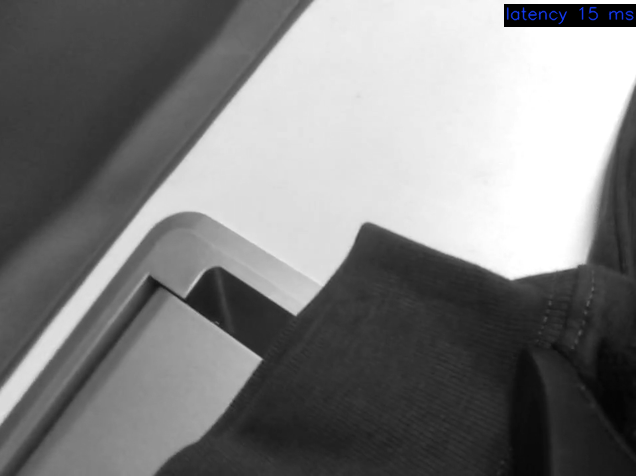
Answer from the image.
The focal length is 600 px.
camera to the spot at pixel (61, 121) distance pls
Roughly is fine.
Approximately 158 millimeters.

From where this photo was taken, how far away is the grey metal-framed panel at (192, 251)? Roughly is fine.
Roughly 147 millimeters from the viewpoint.

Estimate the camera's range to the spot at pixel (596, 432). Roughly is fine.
Around 87 millimeters.

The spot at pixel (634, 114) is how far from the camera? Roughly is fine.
136 millimeters.

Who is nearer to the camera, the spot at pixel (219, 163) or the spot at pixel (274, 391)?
Going with the spot at pixel (274, 391).

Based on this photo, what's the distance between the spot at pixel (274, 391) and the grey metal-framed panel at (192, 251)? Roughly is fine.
Looks like 41 millimeters.

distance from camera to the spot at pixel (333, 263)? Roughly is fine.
Its depth is about 140 millimeters.

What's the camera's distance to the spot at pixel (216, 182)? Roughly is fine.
Maybe 156 millimeters.

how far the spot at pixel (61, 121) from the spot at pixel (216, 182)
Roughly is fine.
I get 42 millimeters.

